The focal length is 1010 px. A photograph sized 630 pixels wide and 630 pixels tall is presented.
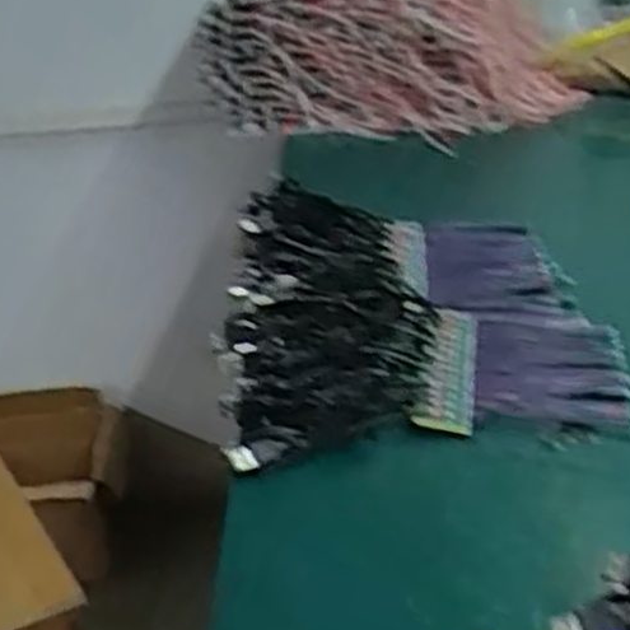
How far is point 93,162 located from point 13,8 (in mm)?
231

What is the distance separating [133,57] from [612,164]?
1.938ft

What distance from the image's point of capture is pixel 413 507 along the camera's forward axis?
1.793 feet

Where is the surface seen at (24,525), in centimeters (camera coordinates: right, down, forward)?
(-25.7, 18.6, 86.9)

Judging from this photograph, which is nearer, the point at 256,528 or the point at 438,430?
the point at 256,528

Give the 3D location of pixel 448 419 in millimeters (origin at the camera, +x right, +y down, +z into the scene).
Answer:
(80, 63, 607)

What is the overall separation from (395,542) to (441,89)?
0.769m

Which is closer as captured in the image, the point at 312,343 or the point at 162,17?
the point at 312,343

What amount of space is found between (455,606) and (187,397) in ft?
4.511

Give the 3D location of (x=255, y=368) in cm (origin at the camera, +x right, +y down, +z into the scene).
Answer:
(-3.7, 3.3, 61.4)

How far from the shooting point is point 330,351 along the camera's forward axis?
641 mm

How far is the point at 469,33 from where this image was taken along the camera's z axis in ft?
3.716

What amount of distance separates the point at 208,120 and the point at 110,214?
0.305m

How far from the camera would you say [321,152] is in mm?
1183

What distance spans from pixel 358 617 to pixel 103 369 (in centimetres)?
130.0

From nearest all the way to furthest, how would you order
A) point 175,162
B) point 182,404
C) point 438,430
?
point 438,430, point 175,162, point 182,404

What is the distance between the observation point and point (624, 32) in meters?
1.271

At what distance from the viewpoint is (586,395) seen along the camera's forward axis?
0.635 meters

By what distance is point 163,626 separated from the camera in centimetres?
147.7

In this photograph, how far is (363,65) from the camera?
116.7 cm

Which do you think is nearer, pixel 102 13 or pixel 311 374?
pixel 311 374

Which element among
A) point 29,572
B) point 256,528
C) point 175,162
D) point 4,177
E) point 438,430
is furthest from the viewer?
point 4,177

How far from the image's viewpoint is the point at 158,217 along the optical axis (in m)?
1.449
